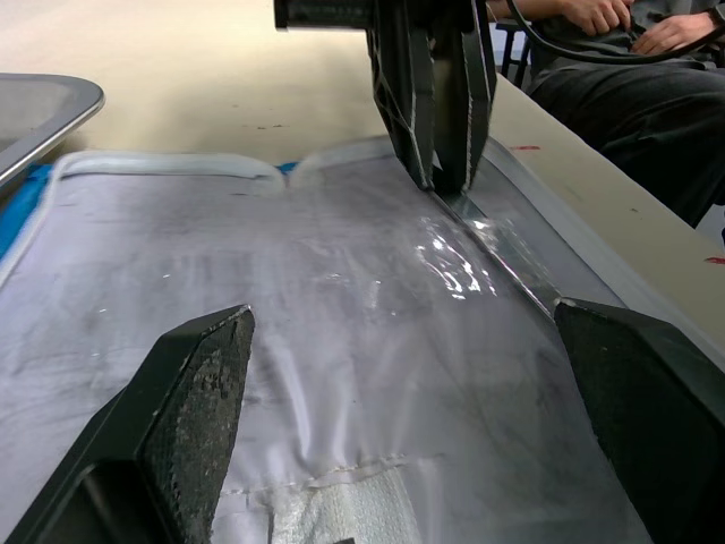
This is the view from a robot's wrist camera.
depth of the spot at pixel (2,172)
14.4 cm

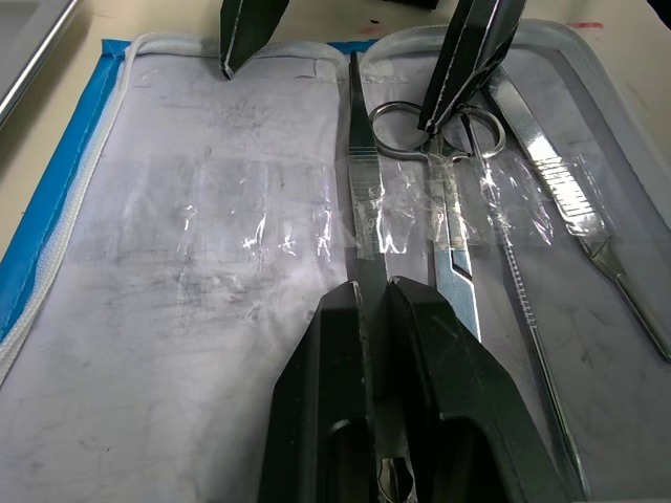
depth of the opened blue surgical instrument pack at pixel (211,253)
10.5 cm

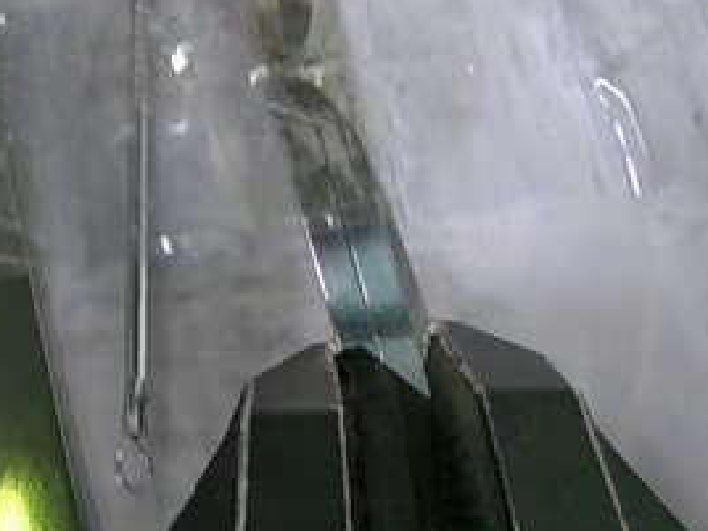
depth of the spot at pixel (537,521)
6.7 cm

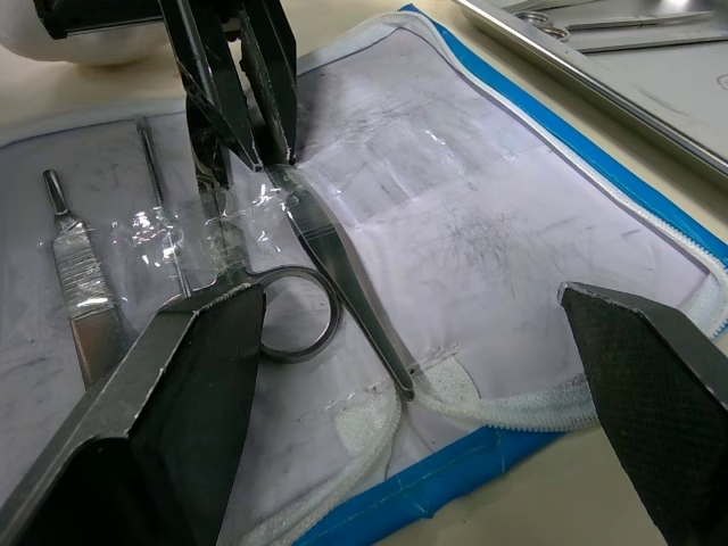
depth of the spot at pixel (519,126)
14.7 cm

